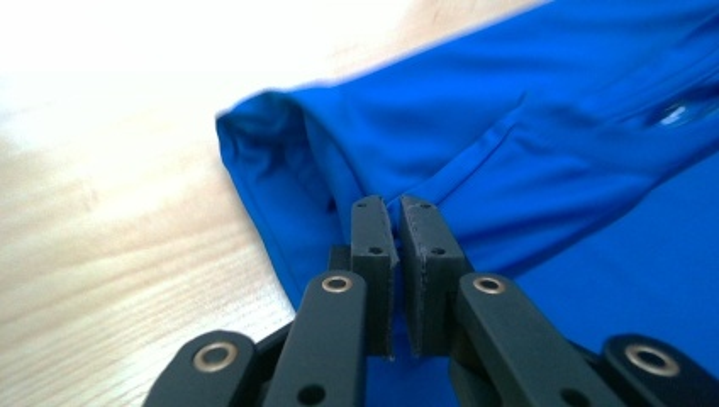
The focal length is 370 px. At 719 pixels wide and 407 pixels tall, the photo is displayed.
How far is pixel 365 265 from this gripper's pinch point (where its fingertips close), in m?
0.035

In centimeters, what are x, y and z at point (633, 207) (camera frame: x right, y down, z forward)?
(9.8, 0.2, 12.9)

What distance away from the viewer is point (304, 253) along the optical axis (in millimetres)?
113

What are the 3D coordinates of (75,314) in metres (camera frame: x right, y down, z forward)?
(-0.093, 0.037, 0.120)

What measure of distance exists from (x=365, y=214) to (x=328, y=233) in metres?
0.028

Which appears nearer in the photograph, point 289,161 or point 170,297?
point 170,297

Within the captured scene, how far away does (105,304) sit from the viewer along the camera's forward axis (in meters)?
0.122

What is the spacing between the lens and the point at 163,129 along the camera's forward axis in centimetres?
16.7

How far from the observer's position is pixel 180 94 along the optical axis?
0.591 feet

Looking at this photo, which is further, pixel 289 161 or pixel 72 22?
pixel 72 22

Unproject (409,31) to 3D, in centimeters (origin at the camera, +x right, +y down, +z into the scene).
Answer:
(2.9, -9.7, 20.7)

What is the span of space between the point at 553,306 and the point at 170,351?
0.376 feet

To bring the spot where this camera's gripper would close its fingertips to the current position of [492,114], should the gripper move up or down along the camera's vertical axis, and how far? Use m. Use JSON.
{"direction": "up", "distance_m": 0.046}

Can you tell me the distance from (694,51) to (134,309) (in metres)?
0.280

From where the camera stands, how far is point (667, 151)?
14.6cm

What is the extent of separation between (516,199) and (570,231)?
2.0 cm

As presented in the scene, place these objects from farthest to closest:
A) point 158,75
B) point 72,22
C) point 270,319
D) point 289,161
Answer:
point 72,22 → point 158,75 → point 289,161 → point 270,319

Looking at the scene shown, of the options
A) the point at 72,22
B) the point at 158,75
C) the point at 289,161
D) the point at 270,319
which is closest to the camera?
the point at 270,319

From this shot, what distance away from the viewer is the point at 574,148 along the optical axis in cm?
15.0

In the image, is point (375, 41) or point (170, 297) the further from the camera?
point (375, 41)

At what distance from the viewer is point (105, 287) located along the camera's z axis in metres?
0.126

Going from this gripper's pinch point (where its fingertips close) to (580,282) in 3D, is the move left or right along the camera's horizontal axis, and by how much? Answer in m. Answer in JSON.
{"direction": "right", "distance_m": 0.054}

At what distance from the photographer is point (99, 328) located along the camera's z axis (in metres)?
0.118

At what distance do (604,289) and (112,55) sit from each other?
24.8 centimetres

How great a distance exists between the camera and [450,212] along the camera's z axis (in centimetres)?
12.4

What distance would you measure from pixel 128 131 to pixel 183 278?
8.4cm

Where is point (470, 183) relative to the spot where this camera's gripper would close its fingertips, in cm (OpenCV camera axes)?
(3.1, -1.4, 2.4)
